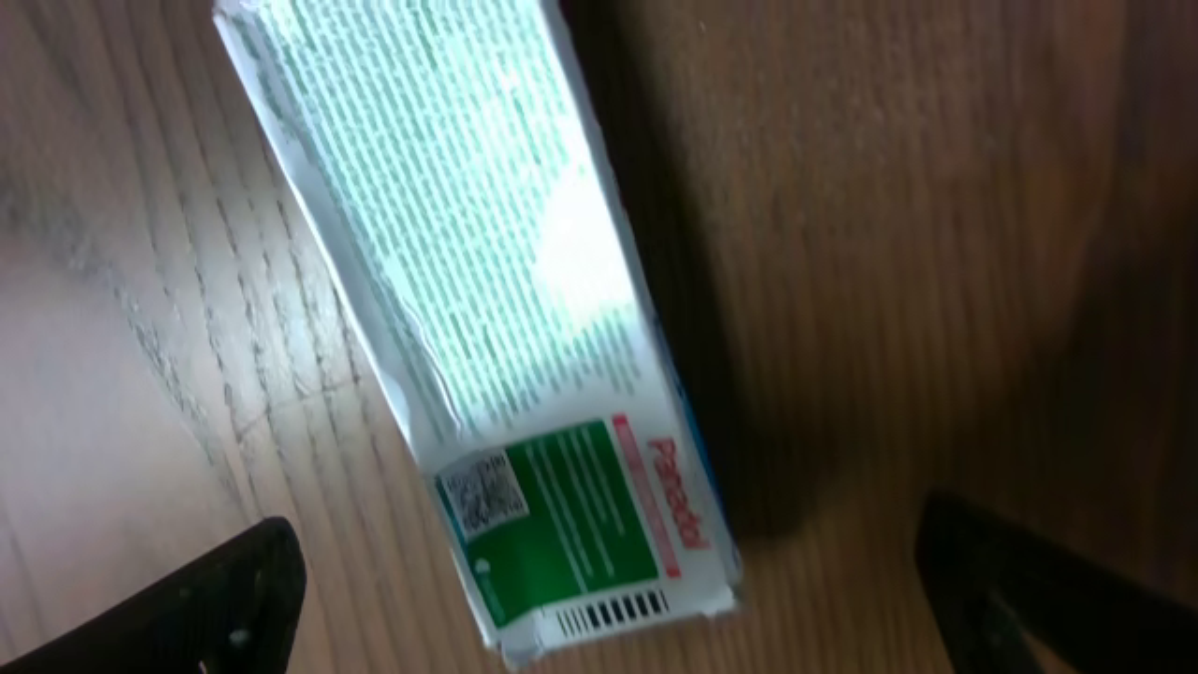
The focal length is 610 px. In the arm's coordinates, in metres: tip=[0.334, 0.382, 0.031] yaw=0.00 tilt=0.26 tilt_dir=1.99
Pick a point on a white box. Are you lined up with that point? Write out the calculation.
White box: pixel (491, 281)
Going straight down, the gripper lands at: (603, 505)
Error right in the image ~ -0.019 m
Error up in the image ~ 0.042 m
Image right, in the arm's axes = (cos(yaw), sin(yaw)) = (cos(0.00), sin(0.00)) = (1.000, 0.000)
Image up, in the arm's axes = (-sin(yaw), cos(yaw)) = (0.000, 1.000)
Move = error right * image right + error up * image up = -0.019 * (1.000, 0.000) + 0.042 * (0.000, 1.000) = (-0.019, 0.042) m
New position = tip + move = (0.334, 0.382) + (-0.019, 0.042) = (0.315, 0.424) m
Length of the move = sqrt((-0.019)**2 + 0.042**2) = 0.046 m
Lined up (within 0.02 m)? 0.046 >= 0.02, so no
